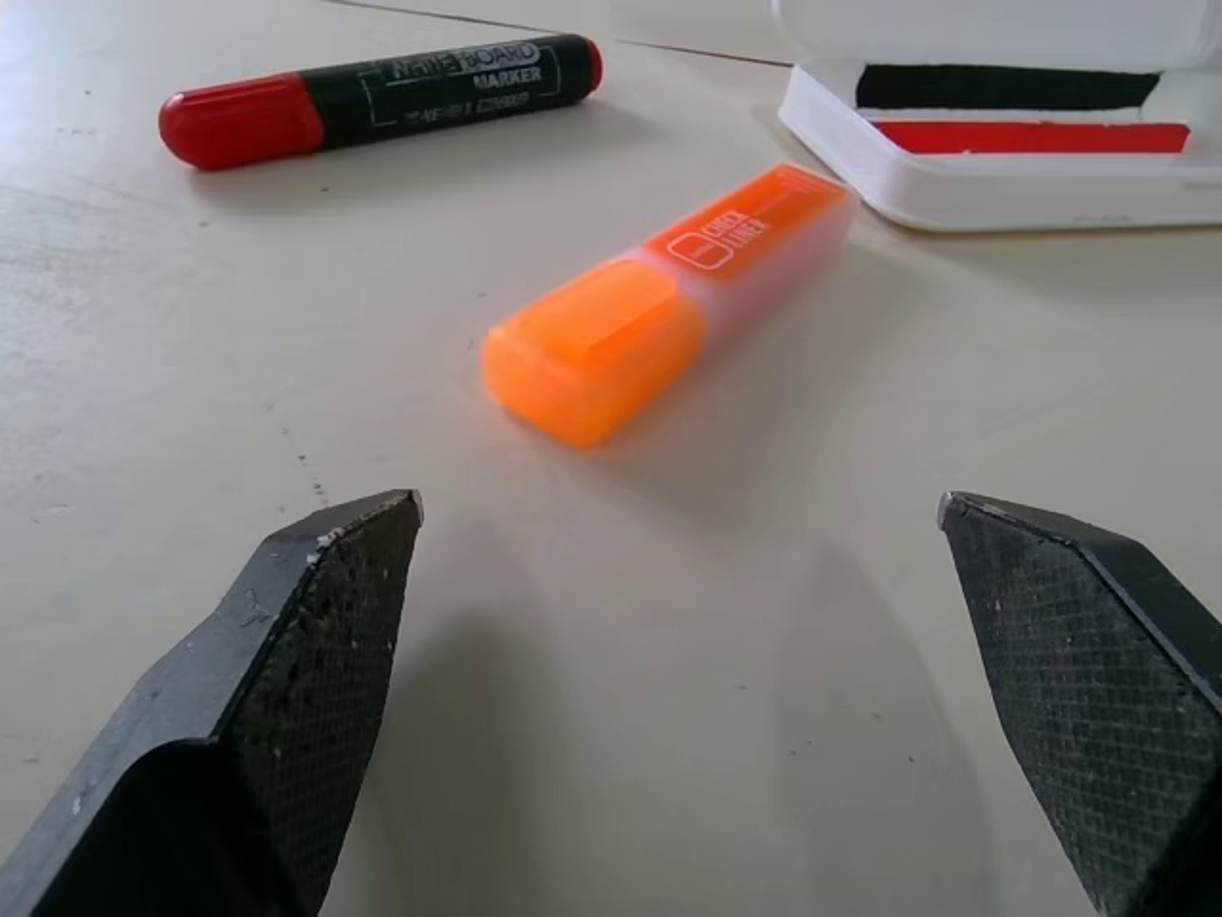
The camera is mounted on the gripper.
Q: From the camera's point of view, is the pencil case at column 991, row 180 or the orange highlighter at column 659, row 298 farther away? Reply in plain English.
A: It's the pencil case.
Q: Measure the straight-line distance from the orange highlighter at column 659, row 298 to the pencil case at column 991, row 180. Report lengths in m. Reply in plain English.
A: roughly 0.110 meters
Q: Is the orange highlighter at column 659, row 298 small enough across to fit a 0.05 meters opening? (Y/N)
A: Y
